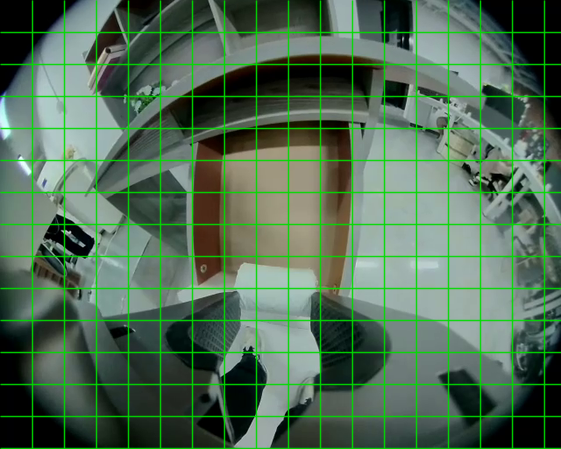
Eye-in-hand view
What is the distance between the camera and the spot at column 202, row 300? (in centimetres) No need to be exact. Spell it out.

Seven centimetres

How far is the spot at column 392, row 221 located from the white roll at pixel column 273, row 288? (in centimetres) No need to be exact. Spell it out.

Seventy-two centimetres

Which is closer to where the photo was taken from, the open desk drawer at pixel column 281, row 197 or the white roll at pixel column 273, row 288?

The white roll

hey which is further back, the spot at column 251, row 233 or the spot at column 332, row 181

The spot at column 251, row 233

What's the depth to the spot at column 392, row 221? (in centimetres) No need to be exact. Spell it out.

Fifty-three centimetres

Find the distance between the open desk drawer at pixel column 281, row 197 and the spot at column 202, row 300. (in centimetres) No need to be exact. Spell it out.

Fourteen centimetres

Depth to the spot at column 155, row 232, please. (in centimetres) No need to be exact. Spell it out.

Fifty-seven centimetres

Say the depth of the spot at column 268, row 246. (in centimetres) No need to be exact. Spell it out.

Eighteen centimetres

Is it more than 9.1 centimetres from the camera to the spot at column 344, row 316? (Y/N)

N

